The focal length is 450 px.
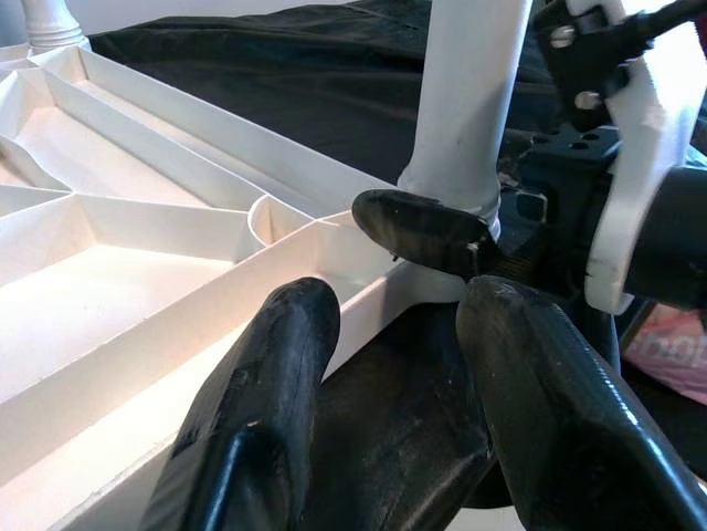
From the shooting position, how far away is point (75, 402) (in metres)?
0.15

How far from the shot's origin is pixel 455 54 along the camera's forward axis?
6.38 inches

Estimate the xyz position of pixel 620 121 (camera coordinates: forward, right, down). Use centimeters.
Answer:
(13.4, 7.9, -4.3)

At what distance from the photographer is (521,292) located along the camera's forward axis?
0.266ft

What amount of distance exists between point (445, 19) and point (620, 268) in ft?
0.34

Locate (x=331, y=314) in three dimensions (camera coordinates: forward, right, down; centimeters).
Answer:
(9.5, -0.6, 1.1)

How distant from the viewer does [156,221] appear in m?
0.22

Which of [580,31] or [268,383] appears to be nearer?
[268,383]

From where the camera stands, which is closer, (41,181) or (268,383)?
(268,383)

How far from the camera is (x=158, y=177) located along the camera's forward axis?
29.2cm

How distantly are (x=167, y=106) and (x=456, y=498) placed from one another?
1.132 feet

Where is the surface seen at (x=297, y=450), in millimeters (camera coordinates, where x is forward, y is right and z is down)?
(63, -9, 26)

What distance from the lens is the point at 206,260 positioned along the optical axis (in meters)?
0.22

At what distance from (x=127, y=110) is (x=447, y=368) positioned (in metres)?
0.36

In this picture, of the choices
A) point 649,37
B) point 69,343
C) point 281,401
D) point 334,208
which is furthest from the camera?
point 334,208

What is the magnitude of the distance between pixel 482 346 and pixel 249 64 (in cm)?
50.0

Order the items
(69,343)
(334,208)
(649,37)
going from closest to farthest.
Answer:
(649,37) → (69,343) → (334,208)

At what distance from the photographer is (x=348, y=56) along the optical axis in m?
0.49

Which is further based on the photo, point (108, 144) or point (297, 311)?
point (108, 144)

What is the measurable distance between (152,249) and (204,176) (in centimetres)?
5.7

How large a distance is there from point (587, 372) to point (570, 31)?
0.12 meters

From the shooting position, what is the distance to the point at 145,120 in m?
0.37

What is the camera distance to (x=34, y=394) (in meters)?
0.14
